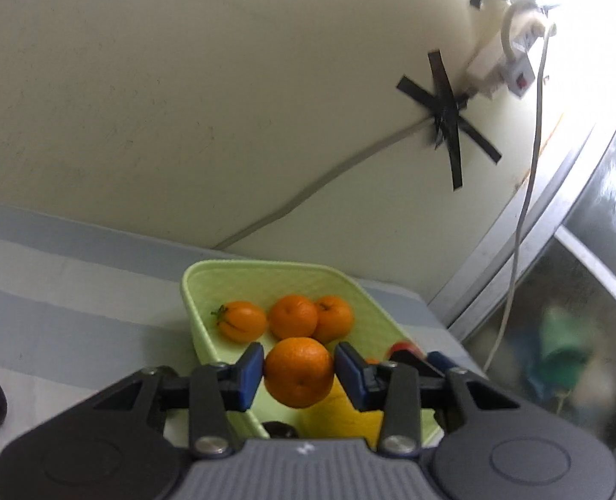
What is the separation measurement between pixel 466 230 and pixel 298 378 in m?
0.46

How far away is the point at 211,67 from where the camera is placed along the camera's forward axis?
0.752 feet

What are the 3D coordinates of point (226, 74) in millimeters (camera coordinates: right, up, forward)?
(-69, 152, 239)

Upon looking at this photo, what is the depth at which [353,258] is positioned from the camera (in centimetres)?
43.0

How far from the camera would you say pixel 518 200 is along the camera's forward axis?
474mm

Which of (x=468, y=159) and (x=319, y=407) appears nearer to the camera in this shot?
(x=319, y=407)

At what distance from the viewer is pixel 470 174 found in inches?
16.34

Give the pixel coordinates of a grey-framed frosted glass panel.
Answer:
(596, 222)

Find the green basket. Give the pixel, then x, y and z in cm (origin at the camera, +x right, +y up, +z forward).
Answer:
(212, 277), at (-6.6, -1.9, 21.3)

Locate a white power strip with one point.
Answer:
[507, 64]

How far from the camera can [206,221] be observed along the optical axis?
31.9cm

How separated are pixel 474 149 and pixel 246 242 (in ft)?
1.09

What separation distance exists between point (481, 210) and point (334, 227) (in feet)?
0.91

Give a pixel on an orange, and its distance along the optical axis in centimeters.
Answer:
(300,372), 12.8 centimeters

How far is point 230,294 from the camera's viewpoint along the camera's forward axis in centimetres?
23.0

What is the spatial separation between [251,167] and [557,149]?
1.716ft

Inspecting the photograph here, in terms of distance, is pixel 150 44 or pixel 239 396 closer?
pixel 239 396

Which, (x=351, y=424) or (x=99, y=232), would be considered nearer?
(x=351, y=424)

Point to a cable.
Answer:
(319, 183)

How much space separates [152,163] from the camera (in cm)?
26.0

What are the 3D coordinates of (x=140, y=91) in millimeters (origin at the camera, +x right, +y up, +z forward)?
(-139, 137, 217)

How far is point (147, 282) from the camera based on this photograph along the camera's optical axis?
0.776ft

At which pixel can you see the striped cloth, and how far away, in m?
(63, 307), 0.167 m
